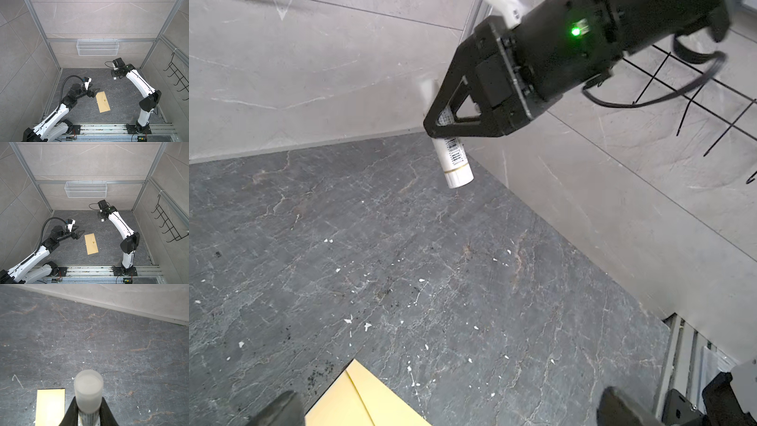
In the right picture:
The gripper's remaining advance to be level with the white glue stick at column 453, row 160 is 23 cm.
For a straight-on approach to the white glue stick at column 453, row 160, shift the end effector 0 cm right and 1 cm up.
